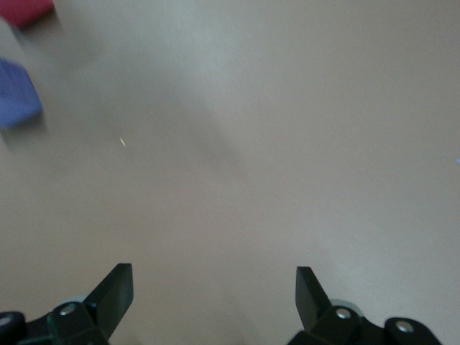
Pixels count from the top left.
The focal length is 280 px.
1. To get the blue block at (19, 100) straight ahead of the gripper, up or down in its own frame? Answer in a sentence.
Move up.
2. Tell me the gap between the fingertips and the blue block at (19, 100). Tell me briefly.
Roughly 12.7 inches.
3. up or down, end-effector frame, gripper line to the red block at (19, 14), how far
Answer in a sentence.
Nudge it 9.5 inches up.
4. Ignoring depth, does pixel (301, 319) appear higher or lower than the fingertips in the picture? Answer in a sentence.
Pixel (301, 319) is lower in the picture.
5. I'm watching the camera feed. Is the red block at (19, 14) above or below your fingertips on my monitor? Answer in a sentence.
In the shot, the red block at (19, 14) is above the fingertips.
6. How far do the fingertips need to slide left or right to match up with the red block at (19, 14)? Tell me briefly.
Looks like 9.8 inches left.
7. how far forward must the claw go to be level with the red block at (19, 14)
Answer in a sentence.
That'd be 7.7 inches.
